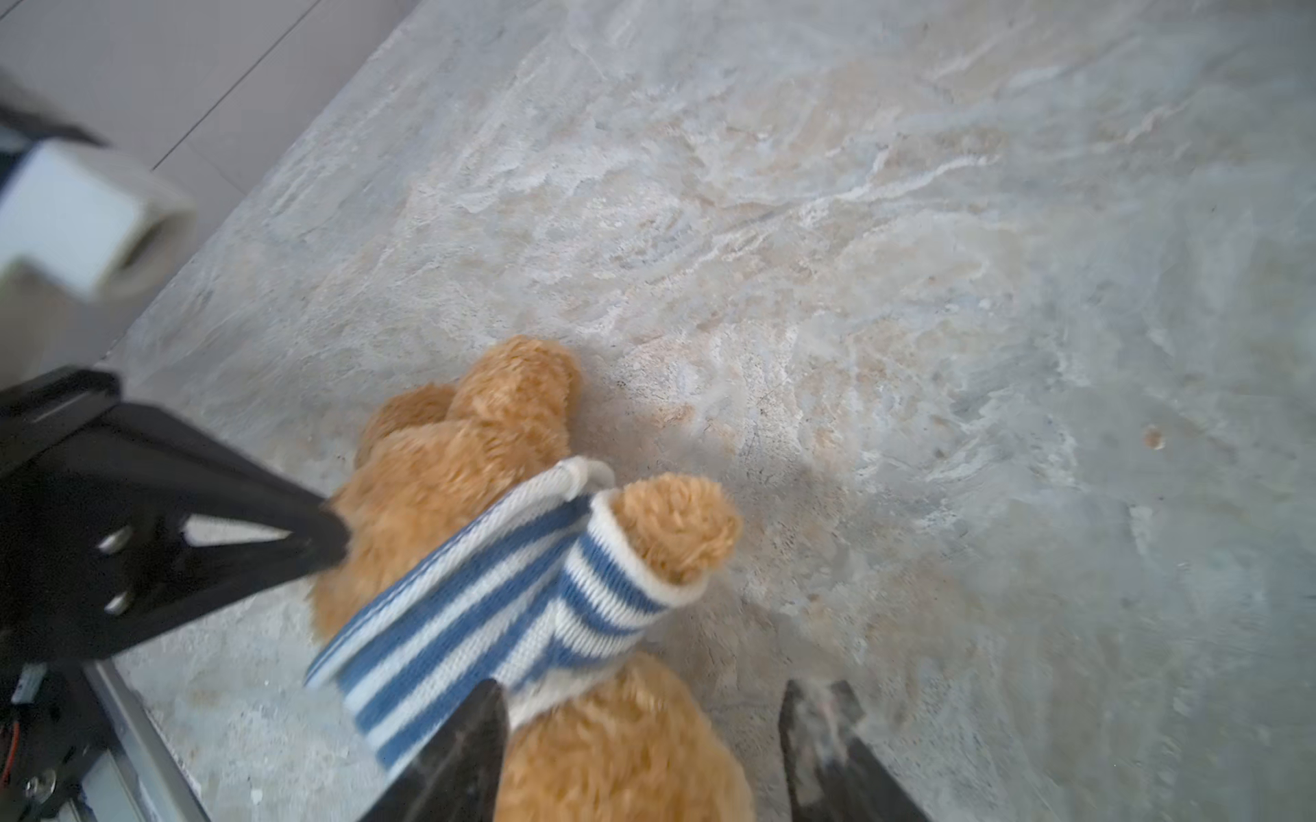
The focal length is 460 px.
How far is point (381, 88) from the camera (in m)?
0.515
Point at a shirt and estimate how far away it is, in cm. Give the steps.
Position in the image: (484, 612)
Endpoints: (363, 739), (622, 531)
Size in the image = √((622 - 363)² + (739 - 531)²) = 332 px
Actual size ≈ 10.7 cm
Distance = focal length × actual size / size in the image = 460 × 10.7 / 332 = 14.8 cm
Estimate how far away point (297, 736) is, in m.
0.267
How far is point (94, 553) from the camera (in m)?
0.134
